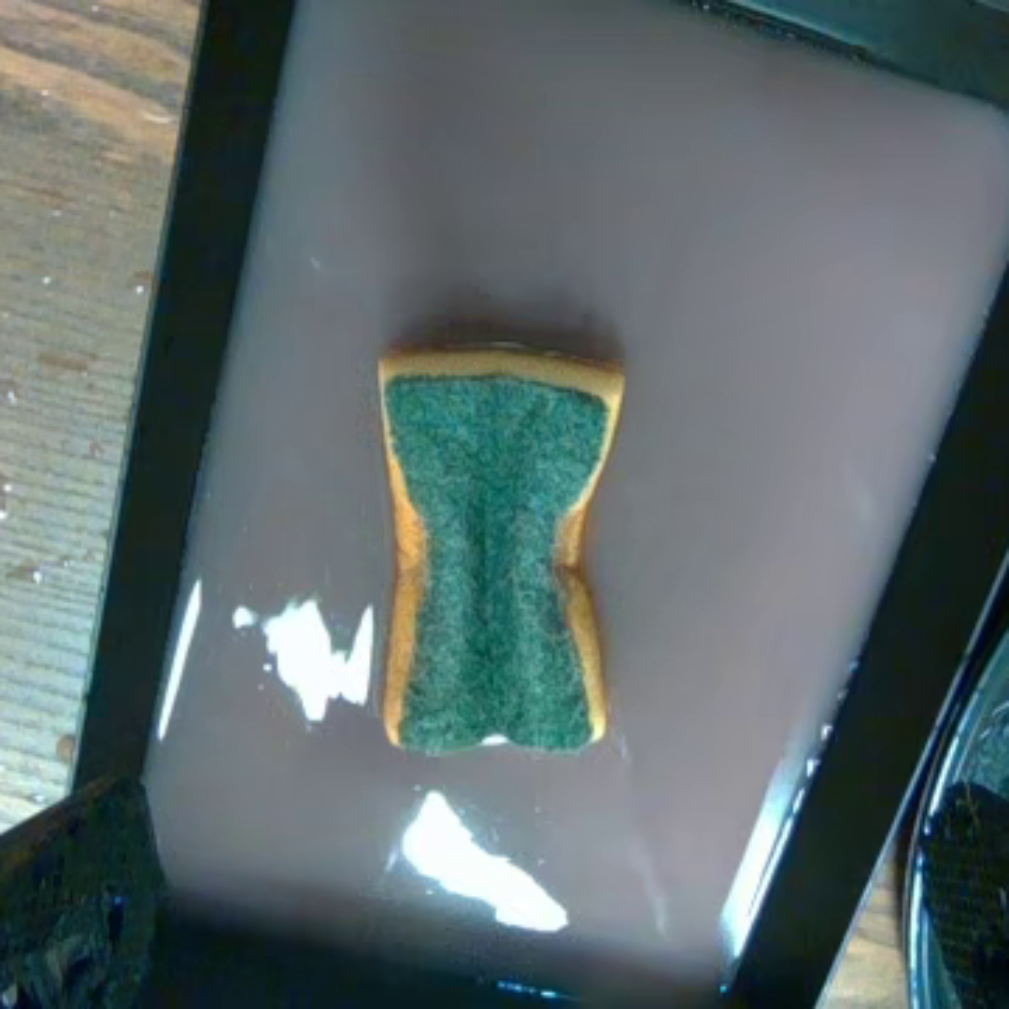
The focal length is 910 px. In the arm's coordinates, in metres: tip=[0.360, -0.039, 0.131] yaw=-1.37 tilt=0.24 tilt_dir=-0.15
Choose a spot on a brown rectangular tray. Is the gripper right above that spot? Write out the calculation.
Brown rectangular tray: at (817, 365)
Where the gripper would land: (497, 547)
Gap right in the image ≈ 0.079 m
Gap up in the image ≈ 0.037 m
Image right, in the arm's axes = (cos(yaw), sin(yaw)) = (cos(-1.37), sin(-1.37)) = (0.199, -0.980)
Image up, in the arm's axes = (-sin(yaw), cos(yaw)) = (0.980, 0.199)
Move = gap right × image right + gap up × image up = 0.079 × (0.199, -0.980) + 0.037 × (0.980, 0.199) = (0.052, -0.070) m
New position = tip + move = (0.360, -0.039) + (0.052, -0.070) = (0.412, -0.109) m
Length of the move = √(0.052² + (-0.070)²) = 0.087 m
Lined up (within 0.02 m)? 0.087 ≥ 0.02, so no
